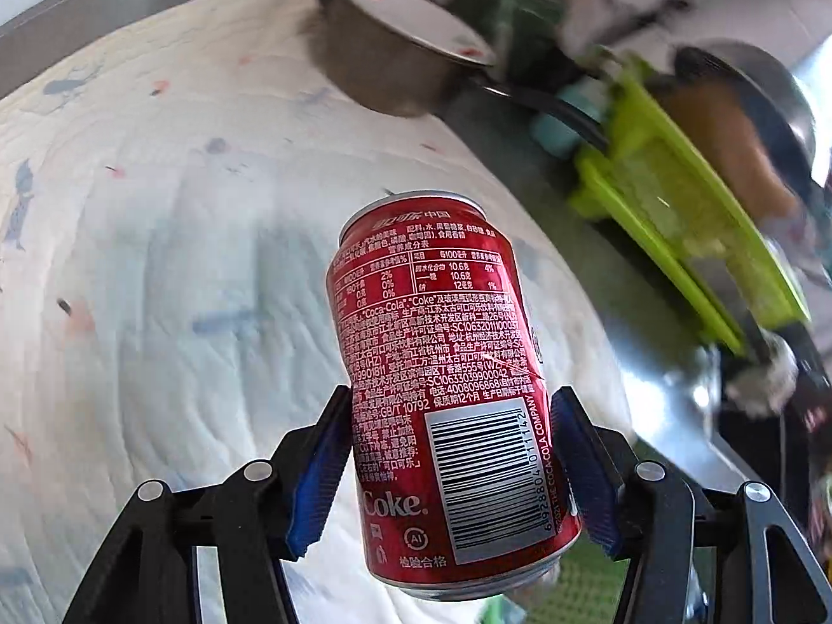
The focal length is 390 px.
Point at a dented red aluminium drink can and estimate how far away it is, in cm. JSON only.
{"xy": [467, 509], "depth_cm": 8.1}
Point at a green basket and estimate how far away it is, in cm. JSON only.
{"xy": [583, 616], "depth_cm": 37.6}
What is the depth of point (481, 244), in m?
0.12
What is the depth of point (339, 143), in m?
0.32
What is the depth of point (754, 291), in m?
0.41
